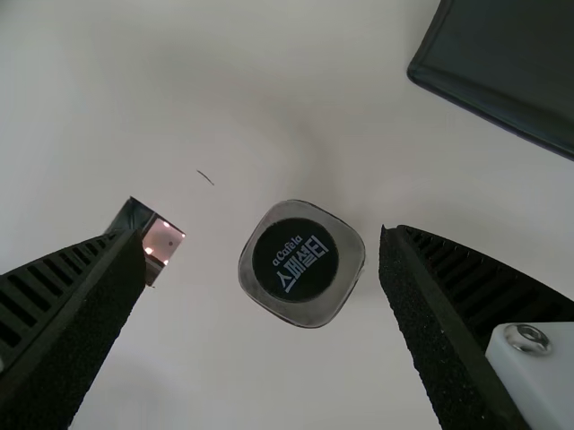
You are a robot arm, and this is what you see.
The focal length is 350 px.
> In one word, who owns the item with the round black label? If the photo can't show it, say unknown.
Unknown
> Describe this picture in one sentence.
A gripper with two dark, ridged fingers is over a pale surface, with an item bearing a black label with white writing between them, a small shiny piece on the left and part of a dark object at the top right.
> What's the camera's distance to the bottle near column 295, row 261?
It's roughly 158 mm from the lens.
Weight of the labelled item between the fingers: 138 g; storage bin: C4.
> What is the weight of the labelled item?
138 g
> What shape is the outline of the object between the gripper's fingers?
A square with rounded corners
